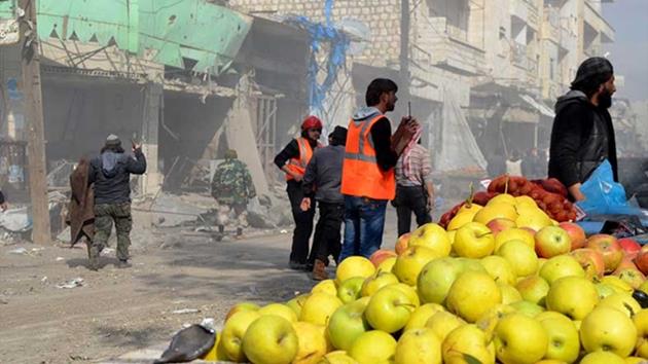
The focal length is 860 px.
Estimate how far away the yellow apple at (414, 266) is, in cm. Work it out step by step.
Edges: (429, 248), (400, 281)
Physical span ≈ 18.0 cm
Span in the image = √((429 - 400)² + (281 - 248)²) = 44 px
Depth = focal length · physical span / span in the image = 860 · 18.0 / 44 = 351.8 cm
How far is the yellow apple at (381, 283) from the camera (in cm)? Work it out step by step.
Edges: (360, 294), (397, 277)
Physical span ≈ 15.9 cm
Span in the image = √((397 - 360)² + (294 - 277)²) = 41 px
Depth = focal length · physical span / span in the image = 860 · 15.9 / 41 = 333.5 cm
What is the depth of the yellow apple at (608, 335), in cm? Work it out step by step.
Edges: (579, 331), (637, 331)
Physical span ≈ 19.2 cm
Span in the image = 637 - 579 = 58 px
Depth = focal length · physical span / span in the image = 860 · 19.2 / 58 = 284.7 cm
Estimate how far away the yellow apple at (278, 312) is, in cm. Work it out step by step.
Edges: (259, 309), (297, 319)
Physical span ≈ 15.7 cm
Span in the image = √((297 - 259)² + (319 - 309)²) = 39 px
Depth = focal length · physical span / span in the image = 860 · 15.7 / 39 = 346.2 cm
